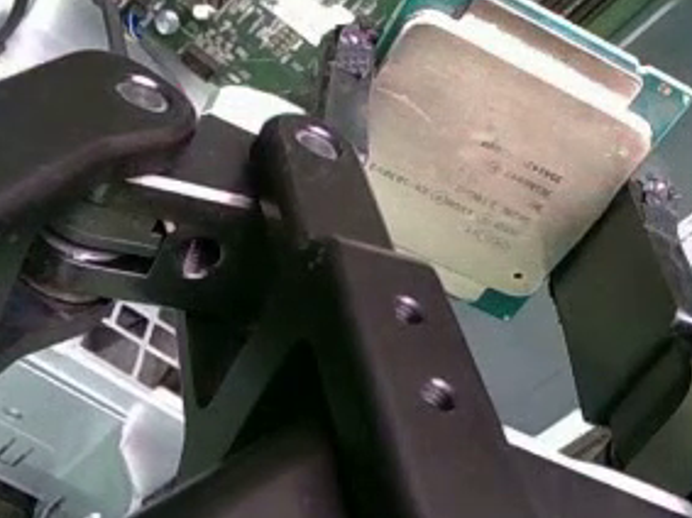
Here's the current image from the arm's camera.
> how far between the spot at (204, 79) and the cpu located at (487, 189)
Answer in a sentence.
The spot at (204, 79) and the cpu located at (487, 189) sit about 20.6 centimetres from each other.
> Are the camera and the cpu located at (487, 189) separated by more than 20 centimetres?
No.
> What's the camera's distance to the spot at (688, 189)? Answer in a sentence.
From the lens, the spot at (688, 189) is about 24.1 centimetres away.
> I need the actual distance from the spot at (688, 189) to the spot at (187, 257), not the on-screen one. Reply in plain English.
Straight-line distance, the spot at (688, 189) to the spot at (187, 257): 16.5 centimetres.
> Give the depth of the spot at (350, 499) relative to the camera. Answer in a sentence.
By my estimate, the spot at (350, 499) is 7.6 centimetres from the camera.
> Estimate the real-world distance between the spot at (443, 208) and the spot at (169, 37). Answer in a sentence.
In the real scene, the spot at (443, 208) and the spot at (169, 37) are separated by 20.0 centimetres, point to point.
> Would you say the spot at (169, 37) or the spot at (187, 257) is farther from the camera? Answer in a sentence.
Seen from the camera, of the spot at (169, 37) and the spot at (187, 257) the further one is the spot at (169, 37).
